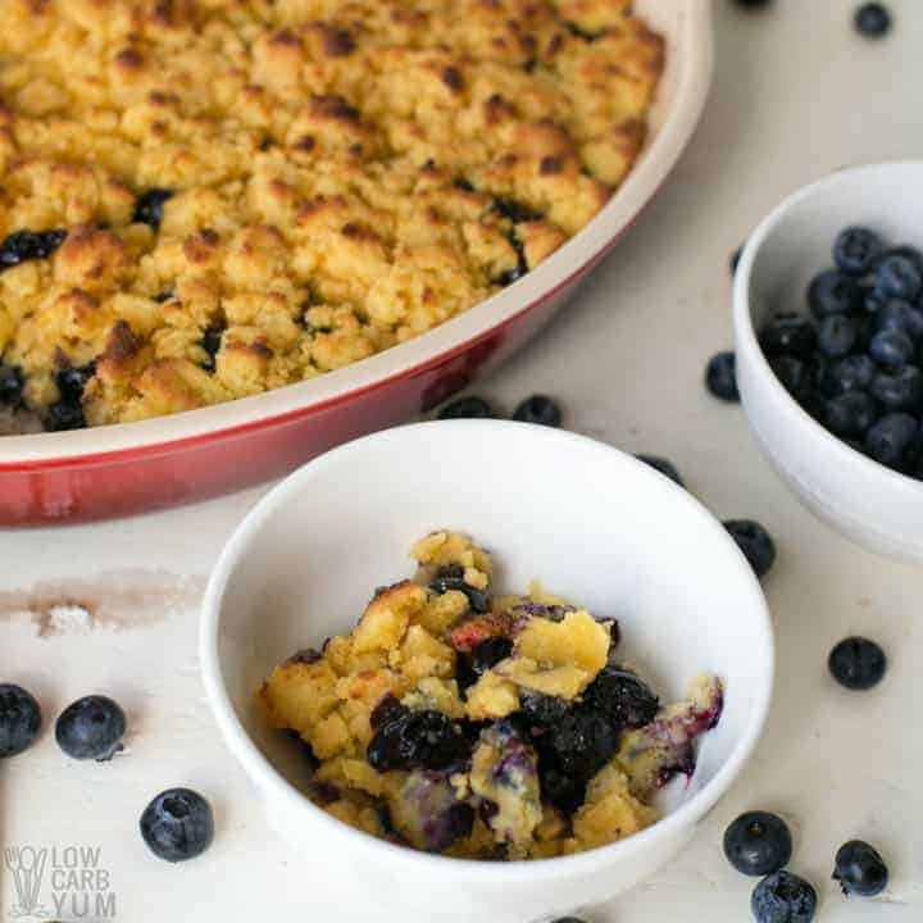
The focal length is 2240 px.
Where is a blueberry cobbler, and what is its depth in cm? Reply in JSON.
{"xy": [485, 717], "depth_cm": 44.7}
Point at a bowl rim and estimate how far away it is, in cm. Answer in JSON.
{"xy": [471, 865], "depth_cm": 41.9}
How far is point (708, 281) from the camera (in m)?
0.592
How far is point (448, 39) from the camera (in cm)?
59.3
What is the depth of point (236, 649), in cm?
46.6
